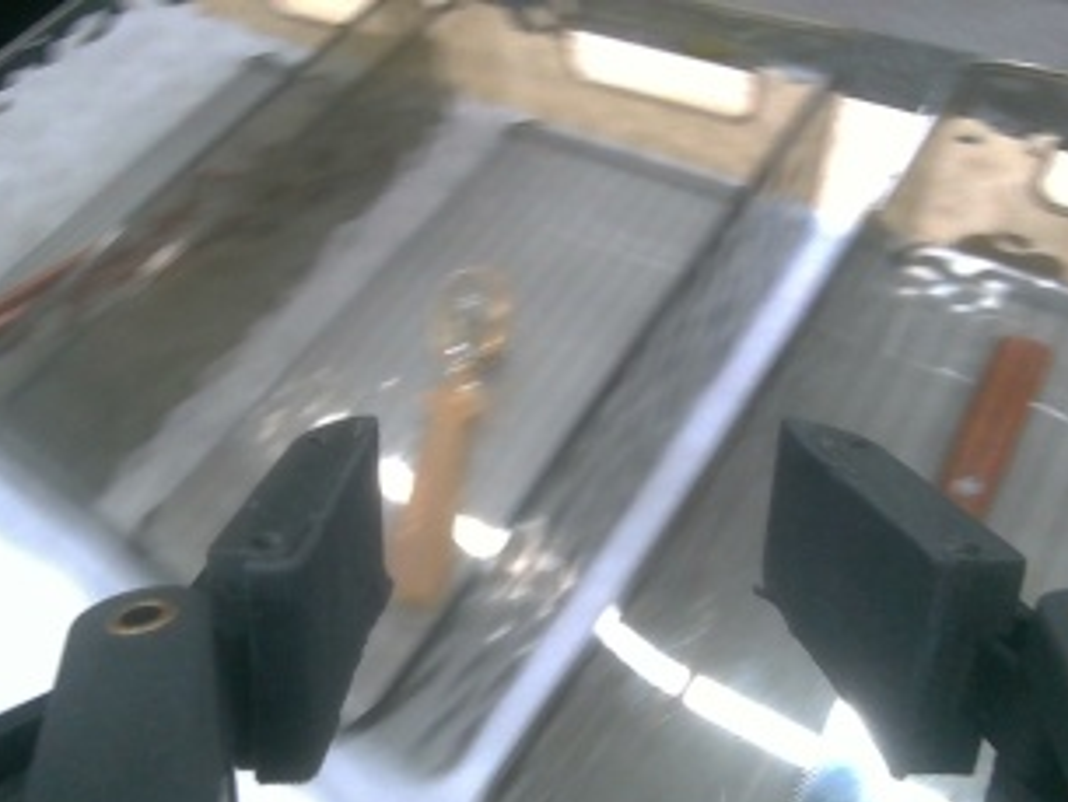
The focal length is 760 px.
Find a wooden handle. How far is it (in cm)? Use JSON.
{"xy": [989, 432], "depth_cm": 23.8}
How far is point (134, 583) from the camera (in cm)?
26.8
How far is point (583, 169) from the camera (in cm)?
34.4
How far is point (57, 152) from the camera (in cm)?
37.3
